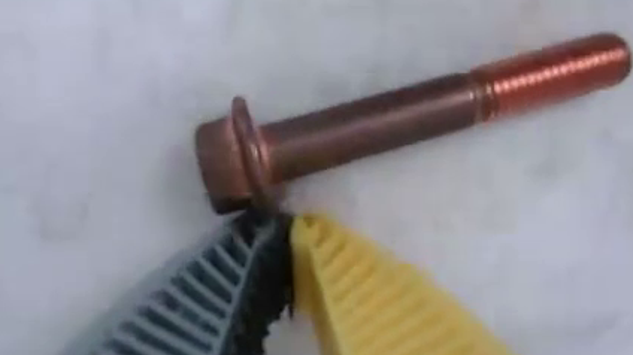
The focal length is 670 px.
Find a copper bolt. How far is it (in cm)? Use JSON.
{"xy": [409, 120], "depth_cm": 12.6}
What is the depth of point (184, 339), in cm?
9.4
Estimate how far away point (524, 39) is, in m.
0.135
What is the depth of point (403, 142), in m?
0.127
